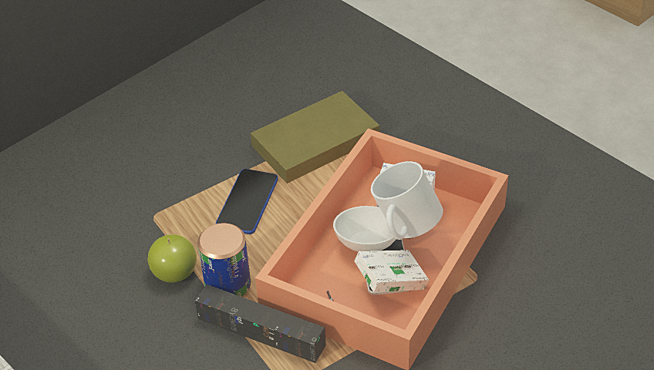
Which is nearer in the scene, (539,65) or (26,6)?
(26,6)

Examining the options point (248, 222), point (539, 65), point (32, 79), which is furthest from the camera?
point (539, 65)

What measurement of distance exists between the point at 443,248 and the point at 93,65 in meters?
0.754

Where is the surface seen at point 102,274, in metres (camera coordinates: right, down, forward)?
(-0.366, 0.145, 1.814)

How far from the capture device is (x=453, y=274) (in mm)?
1714

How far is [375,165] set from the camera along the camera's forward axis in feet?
6.440

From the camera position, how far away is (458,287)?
69.71 inches

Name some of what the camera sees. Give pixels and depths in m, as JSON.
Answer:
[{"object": "phone", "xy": [247, 200], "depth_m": 1.911}]

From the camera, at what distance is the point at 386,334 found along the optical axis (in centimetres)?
162.6

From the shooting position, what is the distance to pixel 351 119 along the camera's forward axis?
6.599 ft

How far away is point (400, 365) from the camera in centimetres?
166.1

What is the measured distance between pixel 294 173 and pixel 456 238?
308mm

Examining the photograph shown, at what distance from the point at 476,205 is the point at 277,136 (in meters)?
0.375

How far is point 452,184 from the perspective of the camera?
74.77 inches

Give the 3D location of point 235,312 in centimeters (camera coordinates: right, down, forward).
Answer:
(-13.9, 19.4, 168.9)

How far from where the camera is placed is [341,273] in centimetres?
179.5

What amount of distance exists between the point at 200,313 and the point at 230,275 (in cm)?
7.6

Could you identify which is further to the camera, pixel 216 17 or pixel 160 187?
pixel 216 17
